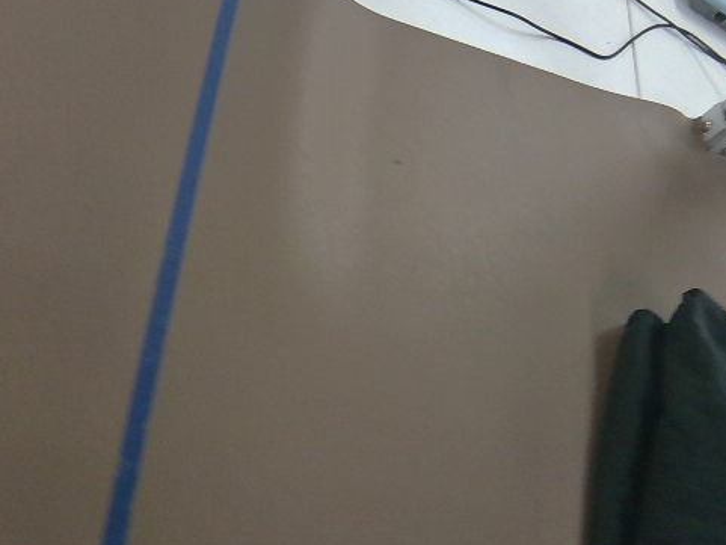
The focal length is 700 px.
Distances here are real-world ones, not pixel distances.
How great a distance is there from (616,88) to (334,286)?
1.362ft

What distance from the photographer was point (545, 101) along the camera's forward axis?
0.489 m

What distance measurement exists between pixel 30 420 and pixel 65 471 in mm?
30

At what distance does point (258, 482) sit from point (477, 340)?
14.3 cm

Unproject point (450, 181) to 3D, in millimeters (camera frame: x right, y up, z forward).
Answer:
(56, 57, 443)

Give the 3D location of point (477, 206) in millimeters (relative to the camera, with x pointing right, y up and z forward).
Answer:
(72, 42, 439)

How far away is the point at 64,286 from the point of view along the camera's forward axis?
0.364 metres

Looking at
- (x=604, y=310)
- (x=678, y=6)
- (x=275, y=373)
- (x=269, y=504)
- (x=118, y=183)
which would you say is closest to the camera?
(x=269, y=504)

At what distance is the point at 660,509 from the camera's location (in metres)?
0.370

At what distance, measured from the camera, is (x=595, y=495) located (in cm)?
37.3

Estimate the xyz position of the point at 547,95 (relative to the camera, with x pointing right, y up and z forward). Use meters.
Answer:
(0.130, 0.125, 0.491)

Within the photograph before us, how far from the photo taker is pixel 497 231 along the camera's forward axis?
43.4 cm

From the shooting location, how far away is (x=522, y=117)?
0.479m

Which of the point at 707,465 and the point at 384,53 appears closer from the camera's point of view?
the point at 707,465

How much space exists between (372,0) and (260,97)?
0.261m

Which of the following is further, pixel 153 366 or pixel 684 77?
pixel 684 77

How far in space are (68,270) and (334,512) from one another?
183 millimetres

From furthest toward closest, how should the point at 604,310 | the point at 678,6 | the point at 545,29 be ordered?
the point at 678,6
the point at 545,29
the point at 604,310

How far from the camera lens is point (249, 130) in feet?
1.402

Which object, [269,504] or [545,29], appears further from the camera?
[545,29]

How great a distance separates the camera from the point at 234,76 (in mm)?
443

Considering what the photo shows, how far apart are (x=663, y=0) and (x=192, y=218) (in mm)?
597

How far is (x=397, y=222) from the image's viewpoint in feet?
1.383
